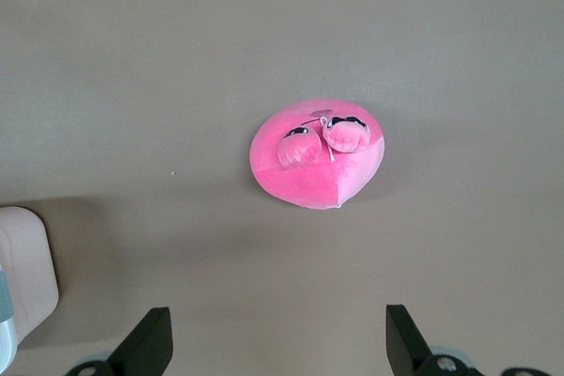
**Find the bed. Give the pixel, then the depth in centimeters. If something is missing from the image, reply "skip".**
skip

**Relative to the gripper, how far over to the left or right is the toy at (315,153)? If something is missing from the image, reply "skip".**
2.7 cm to the right

